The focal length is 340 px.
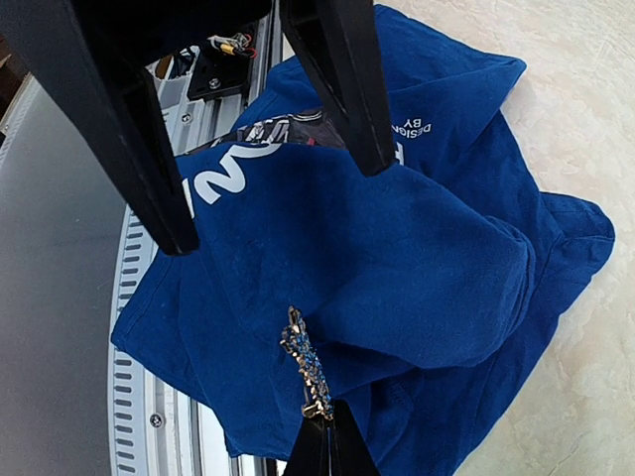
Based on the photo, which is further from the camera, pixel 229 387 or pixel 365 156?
pixel 229 387

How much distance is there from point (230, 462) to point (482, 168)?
11.09 inches

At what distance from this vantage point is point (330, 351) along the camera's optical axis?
4.44 inches

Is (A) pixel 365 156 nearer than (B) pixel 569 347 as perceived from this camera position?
Yes

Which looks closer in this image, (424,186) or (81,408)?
(424,186)

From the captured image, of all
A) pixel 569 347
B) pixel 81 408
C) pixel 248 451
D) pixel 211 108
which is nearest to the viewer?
pixel 248 451

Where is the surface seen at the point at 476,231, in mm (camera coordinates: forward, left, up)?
(109, -54, 3)

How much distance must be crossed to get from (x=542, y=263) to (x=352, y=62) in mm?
204

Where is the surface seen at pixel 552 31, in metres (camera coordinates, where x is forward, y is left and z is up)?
(0.304, -0.296, 0.266)

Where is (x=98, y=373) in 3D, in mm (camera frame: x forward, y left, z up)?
(222, 183, -111)

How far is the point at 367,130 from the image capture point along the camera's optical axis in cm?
7.3

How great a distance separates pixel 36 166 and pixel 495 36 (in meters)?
0.603

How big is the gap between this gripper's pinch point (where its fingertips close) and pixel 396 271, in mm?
52

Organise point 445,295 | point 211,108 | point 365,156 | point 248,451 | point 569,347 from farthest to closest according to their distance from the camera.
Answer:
point 211,108, point 569,347, point 248,451, point 445,295, point 365,156

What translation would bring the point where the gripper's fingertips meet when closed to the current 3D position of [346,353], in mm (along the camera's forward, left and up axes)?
(21, -8, 13)

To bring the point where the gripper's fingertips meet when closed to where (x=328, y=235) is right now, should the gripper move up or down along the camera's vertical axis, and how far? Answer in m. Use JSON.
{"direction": "up", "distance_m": 0.054}

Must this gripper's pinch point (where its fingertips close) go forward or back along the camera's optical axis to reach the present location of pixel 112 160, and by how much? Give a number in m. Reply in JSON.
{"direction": "back", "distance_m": 0.035}

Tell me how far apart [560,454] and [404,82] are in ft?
1.080

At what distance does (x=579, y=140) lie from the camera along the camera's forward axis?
0.241m

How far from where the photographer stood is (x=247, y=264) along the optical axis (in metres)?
0.141

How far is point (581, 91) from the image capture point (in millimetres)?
262

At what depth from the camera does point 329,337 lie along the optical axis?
0.105 metres

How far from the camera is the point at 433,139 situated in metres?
0.237

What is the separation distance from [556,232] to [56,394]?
43.4 centimetres

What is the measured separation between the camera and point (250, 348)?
6.22 inches

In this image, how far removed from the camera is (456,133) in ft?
0.787

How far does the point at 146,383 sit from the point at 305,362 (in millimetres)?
198
